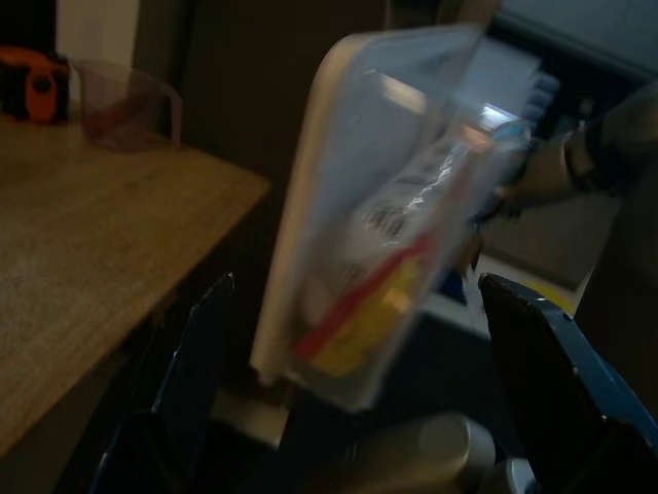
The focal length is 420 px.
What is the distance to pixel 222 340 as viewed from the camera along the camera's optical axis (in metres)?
0.094

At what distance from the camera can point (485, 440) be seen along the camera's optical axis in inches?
18.77

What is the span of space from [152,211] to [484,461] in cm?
48.4

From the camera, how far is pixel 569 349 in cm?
7.6

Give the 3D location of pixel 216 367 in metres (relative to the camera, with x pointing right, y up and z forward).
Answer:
(-0.025, -0.027, 0.089)

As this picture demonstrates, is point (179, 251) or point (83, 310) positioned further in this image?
point (179, 251)

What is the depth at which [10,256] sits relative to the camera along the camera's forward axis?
362 mm

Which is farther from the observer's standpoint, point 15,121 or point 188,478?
point 15,121

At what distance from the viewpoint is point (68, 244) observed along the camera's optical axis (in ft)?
1.326

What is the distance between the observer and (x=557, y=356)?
0.250ft

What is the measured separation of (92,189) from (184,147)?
274 millimetres

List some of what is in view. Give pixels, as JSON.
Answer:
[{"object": "box", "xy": [379, 215]}]

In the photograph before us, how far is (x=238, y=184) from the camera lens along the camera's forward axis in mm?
703

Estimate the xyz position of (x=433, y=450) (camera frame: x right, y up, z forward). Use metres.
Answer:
(0.114, -0.240, 0.481)

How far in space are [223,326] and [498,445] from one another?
1.617ft

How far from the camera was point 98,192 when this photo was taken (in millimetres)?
505

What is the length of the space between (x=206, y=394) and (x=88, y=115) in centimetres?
61.6
